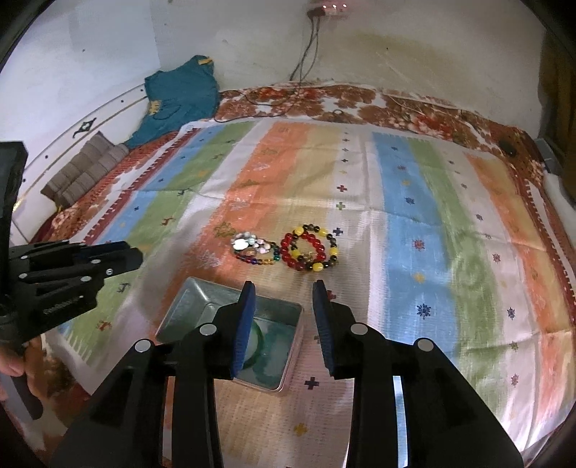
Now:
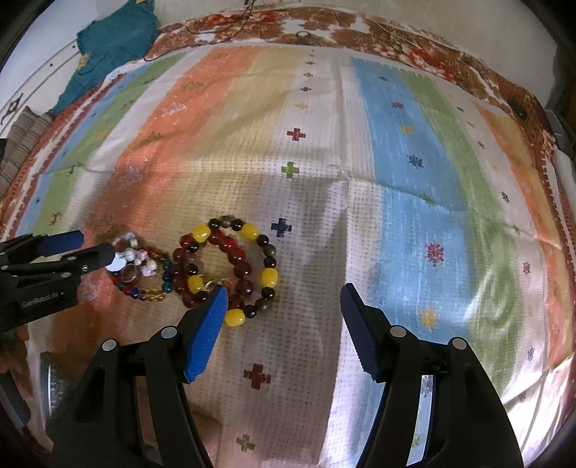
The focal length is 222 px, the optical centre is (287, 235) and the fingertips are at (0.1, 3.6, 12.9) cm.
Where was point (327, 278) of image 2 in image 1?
[361, 253]
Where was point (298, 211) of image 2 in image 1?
[346, 224]
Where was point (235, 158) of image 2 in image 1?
[311, 199]
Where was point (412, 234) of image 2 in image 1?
[404, 235]
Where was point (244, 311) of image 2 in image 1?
[323, 264]
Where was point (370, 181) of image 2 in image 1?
[381, 211]
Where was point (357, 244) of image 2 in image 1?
[375, 239]
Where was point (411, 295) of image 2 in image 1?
[406, 265]
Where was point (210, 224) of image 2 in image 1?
[304, 227]
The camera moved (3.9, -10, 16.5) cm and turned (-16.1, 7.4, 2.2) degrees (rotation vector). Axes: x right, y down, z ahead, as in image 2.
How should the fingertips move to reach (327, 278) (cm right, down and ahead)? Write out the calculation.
In image 1: (361, 253)
Lens distortion: small
Without the rotation = (361, 253) rotated by (16.1, -7.4, -2.2) degrees = (331, 188)
Shift in y = 188 - 278 = -90 px
Pixels from centre = 188 - 235 = -47 px
Depth = (focal length × move down - pixels from centre × move ahead) / shift = (222 × (-10) - (-47) × 16.5) / (-90) = (-2220 - (-775.5)) / (-90) = -1444.5 / (-90) = 16.1 cm
Right of the camera ≈ 3.0 cm
Down from the camera ≈ 3.2 cm
Offset = (right, down, depth) - fingertips = (3.0, 3.2, 16.1) - (0.1, 3.6, 12.9) = (2.9, -0.4, 3.2) cm
Would closing now pinch that exact spot? no
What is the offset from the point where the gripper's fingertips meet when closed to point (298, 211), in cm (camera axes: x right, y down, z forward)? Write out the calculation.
In image 1: (346, 224)
Lens distortion: small
Without the rotation = (346, 224) rotated by (16.1, -7.4, -2.2) degrees = (317, 158)
Shift in y = 158 - 211 = -53 px
Pixels from centre = 158 - 235 = -77 px
Depth = (focal length × move down - pixels from centre × move ahead) / shift = (222 × (-10) - (-77) × 16.5) / (-53) = (-2220 - (-1270.5)) / (-53) = -949.5 / (-53) = 17.9 cm
Right of the camera = (x - centre x) × depth / focal length = (298 - 287) × 17.9 / 222 = 0.9 cm
Down from the camera = (y - centre y) × depth / focal length = (211 - 235) × 17.9 / 222 = -1.9 cm
Offset = (right, down, depth) - fingertips = (0.9, -1.9, 17.9) - (0.1, 3.6, 12.9) = (0.8, -5.5, 5.0) cm
Would closing now pinch that exact spot? no
